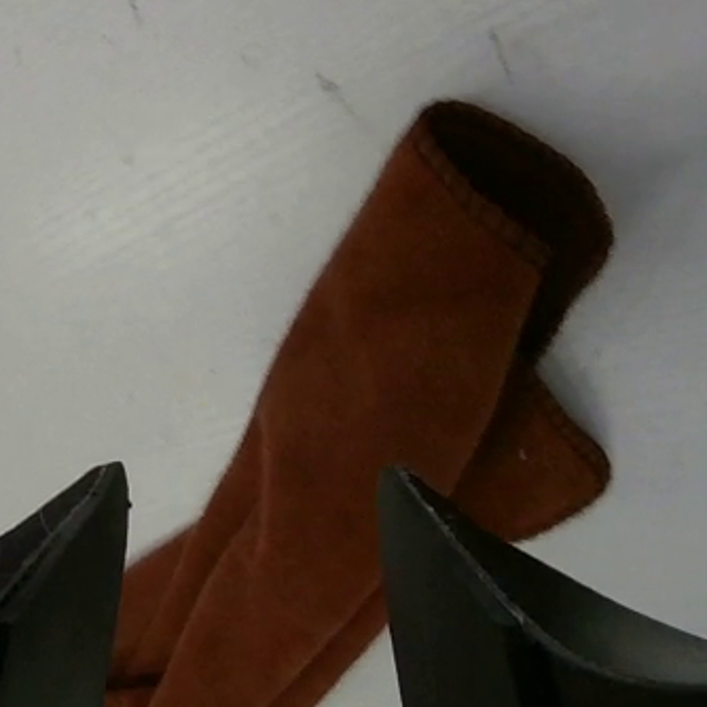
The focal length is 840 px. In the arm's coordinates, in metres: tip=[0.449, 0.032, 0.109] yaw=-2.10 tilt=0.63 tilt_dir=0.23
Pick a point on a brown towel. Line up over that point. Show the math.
Brown towel: at (479, 236)
Spot straight below the gripper: (378, 355)
Error right in the picture ~ 0.022 m
Error up in the picture ~ 0.034 m
Picture right, in the arm's axes = (cos(yaw), sin(yaw)) = (cos(-2.10), sin(-2.10)) = (-0.505, -0.863)
Picture up, in the arm's axes = (-sin(yaw), cos(yaw)) = (0.863, -0.505)
Move = error right * picture right + error up * picture up = 0.022 * (-0.505, -0.863) + 0.034 * (0.863, -0.505) = (0.018, -0.036) m
New position = tip + move = (0.449, 0.032) + (0.018, -0.036) = (0.467, -0.004) m
Length of the move = sqrt(0.018**2 + (-0.036)**2) = 0.040 m
Already lined up (within 0.02 m)? 0.040 >= 0.02, so no
